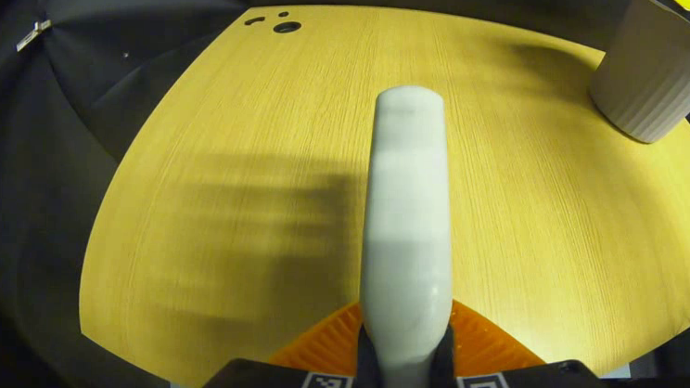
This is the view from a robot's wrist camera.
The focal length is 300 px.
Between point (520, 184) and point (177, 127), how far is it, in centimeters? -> The distance is about 44.5 cm.
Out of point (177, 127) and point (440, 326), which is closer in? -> It looks like point (440, 326) is nearer.
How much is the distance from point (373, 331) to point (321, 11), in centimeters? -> Just about 69.2 cm.
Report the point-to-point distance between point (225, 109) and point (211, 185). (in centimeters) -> I get 14.0 cm.
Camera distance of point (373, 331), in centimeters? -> Maybe 10.5 cm.
